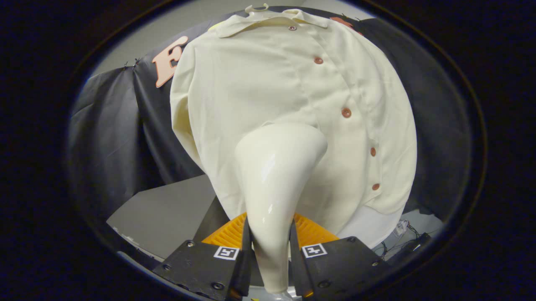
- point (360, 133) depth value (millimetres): 162
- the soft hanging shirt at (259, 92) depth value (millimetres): 159
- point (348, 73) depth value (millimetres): 145
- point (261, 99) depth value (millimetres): 162
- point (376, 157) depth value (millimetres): 178
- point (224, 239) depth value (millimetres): 81
